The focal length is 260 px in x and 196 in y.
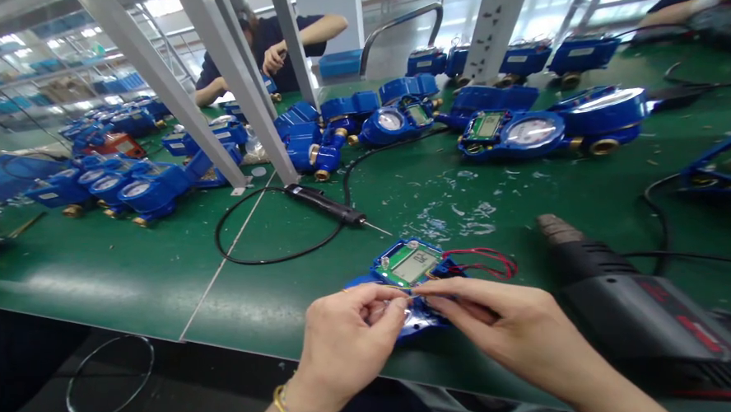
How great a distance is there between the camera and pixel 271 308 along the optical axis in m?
0.34

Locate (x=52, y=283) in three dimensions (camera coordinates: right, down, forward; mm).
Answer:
(-605, 200, 382)

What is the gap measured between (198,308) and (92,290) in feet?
0.78

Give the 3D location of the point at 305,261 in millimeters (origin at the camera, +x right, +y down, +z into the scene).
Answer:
(-100, 123, 409)

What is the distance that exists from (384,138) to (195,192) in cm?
49.2

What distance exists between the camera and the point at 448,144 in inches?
26.13

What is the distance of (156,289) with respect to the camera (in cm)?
37.1

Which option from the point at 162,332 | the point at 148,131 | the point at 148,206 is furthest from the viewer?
the point at 148,131

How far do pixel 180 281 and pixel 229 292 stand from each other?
0.10m

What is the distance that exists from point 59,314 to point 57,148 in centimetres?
92.5

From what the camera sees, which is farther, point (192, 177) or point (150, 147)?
point (150, 147)

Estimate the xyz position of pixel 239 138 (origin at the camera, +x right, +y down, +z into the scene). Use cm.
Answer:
(-33.5, -24.1, 65.9)

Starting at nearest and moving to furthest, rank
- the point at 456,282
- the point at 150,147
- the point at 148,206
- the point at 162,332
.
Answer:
the point at 456,282 < the point at 162,332 < the point at 148,206 < the point at 150,147

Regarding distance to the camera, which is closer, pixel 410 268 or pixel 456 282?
pixel 456 282

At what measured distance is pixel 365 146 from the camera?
666 millimetres

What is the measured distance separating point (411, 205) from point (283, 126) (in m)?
0.40

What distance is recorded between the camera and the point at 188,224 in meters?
0.50

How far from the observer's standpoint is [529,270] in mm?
381

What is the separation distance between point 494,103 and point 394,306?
59.9cm

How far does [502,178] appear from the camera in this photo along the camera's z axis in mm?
539

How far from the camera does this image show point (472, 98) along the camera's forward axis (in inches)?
24.61

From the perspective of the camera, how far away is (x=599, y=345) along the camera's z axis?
29.8cm
